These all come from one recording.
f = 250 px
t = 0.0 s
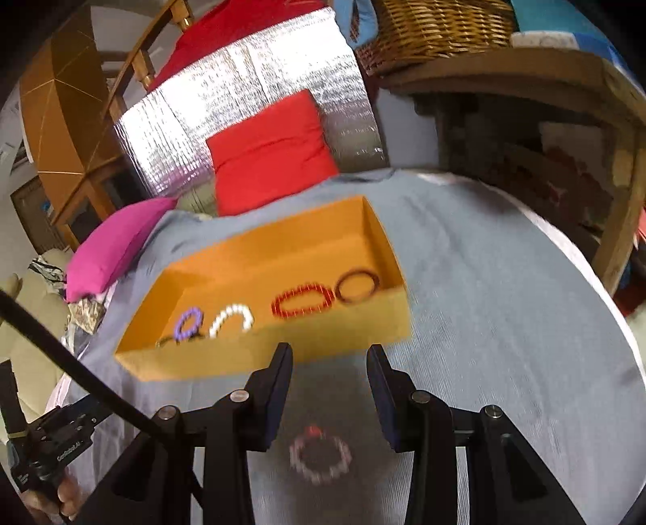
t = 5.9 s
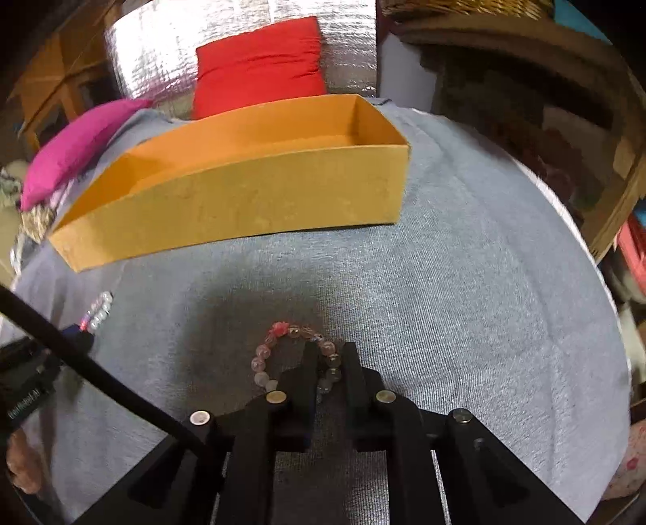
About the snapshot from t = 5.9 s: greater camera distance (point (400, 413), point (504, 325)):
Point (504, 325)
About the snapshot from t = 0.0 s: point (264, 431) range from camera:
6.5 centimeters
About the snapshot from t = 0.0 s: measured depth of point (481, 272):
23.2 centimeters
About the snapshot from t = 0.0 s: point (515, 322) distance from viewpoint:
17.9 centimeters
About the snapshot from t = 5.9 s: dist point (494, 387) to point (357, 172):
14.8 centimeters
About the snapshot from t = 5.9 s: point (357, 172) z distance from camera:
13.8 centimeters
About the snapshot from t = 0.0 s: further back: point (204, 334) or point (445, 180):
Point (445, 180)
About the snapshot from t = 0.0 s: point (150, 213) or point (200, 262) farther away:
Point (150, 213)
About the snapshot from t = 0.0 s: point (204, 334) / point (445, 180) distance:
49.3 centimeters
